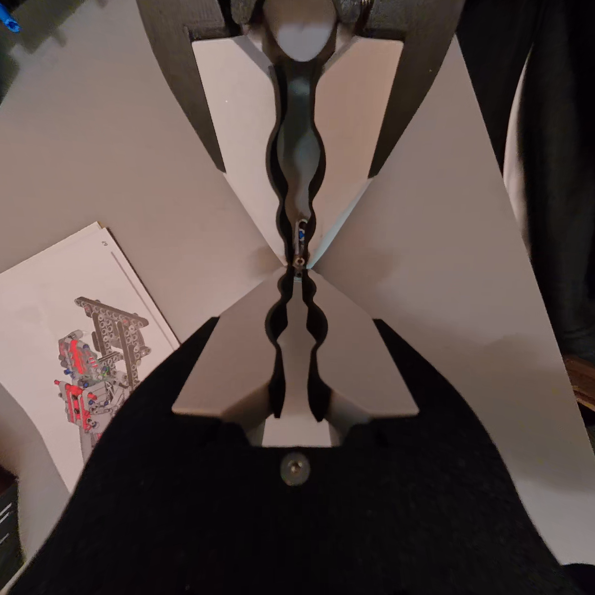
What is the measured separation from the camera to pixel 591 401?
472mm

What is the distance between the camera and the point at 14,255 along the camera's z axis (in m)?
0.163

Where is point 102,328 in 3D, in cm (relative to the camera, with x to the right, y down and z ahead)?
(-13.7, 2.2, 17.5)

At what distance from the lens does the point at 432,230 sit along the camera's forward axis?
17.0cm

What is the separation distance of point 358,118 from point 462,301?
0.151 m

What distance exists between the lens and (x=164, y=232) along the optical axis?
0.537 feet

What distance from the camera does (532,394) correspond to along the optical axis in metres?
0.199

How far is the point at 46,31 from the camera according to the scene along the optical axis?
0.454 feet

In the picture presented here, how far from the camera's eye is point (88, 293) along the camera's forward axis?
170 millimetres

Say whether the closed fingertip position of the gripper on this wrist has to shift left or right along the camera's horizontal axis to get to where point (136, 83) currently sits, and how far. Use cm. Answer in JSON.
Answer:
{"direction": "left", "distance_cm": 9.4}

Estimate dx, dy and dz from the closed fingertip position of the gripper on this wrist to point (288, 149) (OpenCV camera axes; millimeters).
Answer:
(-6, -78, 4)

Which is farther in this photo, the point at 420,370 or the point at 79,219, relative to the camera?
the point at 79,219

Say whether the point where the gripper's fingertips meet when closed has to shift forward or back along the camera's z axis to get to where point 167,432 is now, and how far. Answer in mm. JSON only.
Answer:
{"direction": "back", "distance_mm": 93}

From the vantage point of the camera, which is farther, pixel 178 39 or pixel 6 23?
pixel 6 23

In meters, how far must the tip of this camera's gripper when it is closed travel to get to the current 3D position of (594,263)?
0.221

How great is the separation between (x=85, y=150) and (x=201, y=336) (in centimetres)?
15.4

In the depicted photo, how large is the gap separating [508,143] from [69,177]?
325 millimetres

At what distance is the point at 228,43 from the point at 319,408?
0.116 metres

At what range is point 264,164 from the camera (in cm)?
10.2

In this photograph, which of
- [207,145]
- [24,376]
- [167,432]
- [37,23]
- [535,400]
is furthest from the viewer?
[535,400]

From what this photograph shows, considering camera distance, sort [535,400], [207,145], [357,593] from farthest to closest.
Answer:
[535,400] → [207,145] → [357,593]

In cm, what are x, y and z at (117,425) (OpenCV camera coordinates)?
(-4.4, 3.1, 6.1)

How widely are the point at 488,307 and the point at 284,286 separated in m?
0.160

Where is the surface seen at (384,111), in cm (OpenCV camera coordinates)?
(3.0, -6.4, 8.6)

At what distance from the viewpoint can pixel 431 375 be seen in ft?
0.243

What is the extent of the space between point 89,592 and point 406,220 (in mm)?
192

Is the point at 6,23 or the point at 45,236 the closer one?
the point at 6,23
